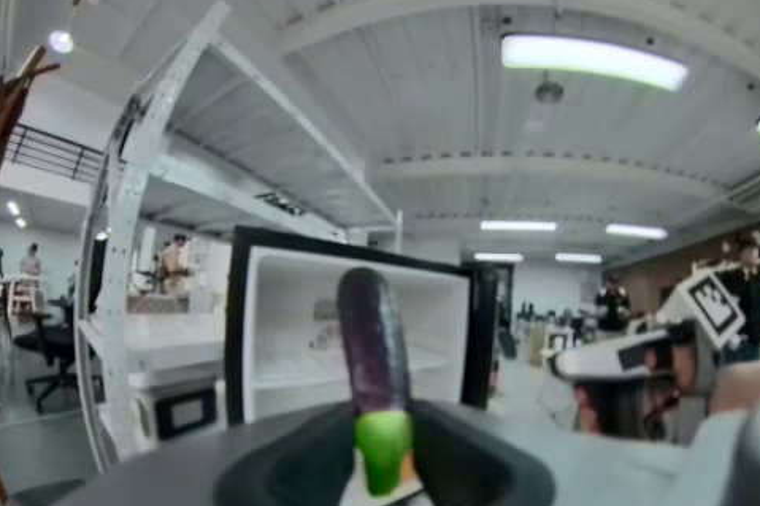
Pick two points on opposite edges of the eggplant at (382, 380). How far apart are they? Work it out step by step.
Real size ~ 2.6 cm
Opposite edges: (352, 384), (408, 377)
Size in the image = sqrt((408 - 352)**2 + (384 - 377)**2) = 56 px
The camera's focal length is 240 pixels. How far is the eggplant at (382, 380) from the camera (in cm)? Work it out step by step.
Depth = focal length * real size / size in the image = 240 * 2.6 / 56 = 11.1 cm
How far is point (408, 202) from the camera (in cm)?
406.4
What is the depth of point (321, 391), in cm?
49.3
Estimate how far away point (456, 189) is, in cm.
339.4
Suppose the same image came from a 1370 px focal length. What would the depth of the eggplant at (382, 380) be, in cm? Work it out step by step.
Depth = focal length * real size / size in the image = 1370 * 2.6 / 56 = 63.6 cm
